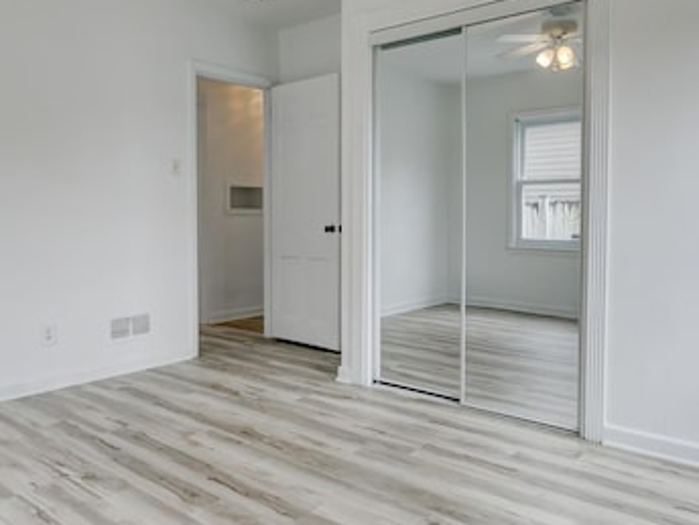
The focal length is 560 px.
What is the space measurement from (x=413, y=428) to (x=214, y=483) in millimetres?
1105

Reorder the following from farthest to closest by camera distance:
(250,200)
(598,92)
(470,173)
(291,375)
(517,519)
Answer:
(250,200)
(291,375)
(470,173)
(598,92)
(517,519)

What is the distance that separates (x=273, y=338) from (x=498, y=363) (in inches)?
90.7

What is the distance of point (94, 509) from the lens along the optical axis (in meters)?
2.23

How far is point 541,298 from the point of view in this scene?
3232 millimetres

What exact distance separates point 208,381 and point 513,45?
2885 millimetres

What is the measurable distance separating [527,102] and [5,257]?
326cm

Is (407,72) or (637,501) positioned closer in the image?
(637,501)

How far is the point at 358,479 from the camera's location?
8.13ft

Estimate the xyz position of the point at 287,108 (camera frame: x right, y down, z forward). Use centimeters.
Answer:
(-54, -134, 471)

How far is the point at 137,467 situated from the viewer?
2592 mm

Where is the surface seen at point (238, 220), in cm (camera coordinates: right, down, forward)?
(-124, -48, 617)

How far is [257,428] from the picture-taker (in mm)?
3037

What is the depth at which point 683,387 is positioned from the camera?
8.58 feet

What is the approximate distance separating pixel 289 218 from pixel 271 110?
98 cm

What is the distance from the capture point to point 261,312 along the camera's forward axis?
21.0ft

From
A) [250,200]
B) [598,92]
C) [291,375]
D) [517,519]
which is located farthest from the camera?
[250,200]

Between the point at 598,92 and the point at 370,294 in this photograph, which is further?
the point at 370,294

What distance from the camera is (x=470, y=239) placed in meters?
3.42

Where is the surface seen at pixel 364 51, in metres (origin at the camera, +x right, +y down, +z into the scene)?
(0.10, -1.40, 3.58)

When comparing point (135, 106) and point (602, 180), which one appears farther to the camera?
point (135, 106)

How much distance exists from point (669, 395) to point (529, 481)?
799mm

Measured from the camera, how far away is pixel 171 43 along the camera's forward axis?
163 inches
